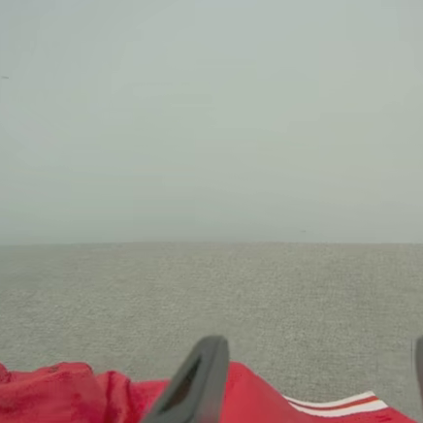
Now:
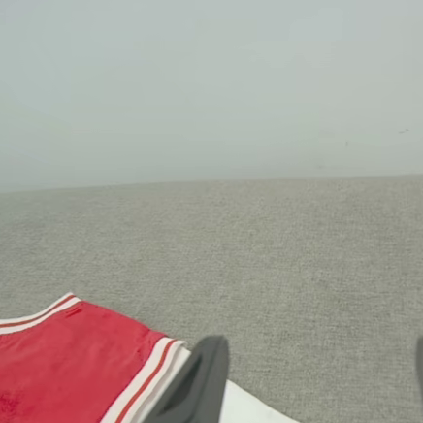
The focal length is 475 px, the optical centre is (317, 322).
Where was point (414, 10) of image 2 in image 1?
[393, 98]
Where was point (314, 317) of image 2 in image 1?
[296, 375]
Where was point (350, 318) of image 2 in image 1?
[329, 377]
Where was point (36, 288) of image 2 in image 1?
[30, 339]
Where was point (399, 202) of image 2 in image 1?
[376, 269]
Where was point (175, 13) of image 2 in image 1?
[176, 90]
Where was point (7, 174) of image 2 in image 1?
[2, 225]
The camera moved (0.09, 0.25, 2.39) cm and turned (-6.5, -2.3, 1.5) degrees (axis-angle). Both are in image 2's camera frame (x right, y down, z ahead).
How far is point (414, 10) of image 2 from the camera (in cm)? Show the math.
In image 1: (393, 98)
Lens distortion: too large to triangulate
Depth by eye ≈ 48.3 cm
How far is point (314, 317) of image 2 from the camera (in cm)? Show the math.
In image 1: (296, 375)
Lens distortion: small
Corrected for the turn = (296, 375) rotated by (6.5, 2.3, -1.5) degrees = (316, 321)
Disparity in y = 321 - 317 = 4 px, too small to triangulate
Depth by eye ≈ 29.1 cm
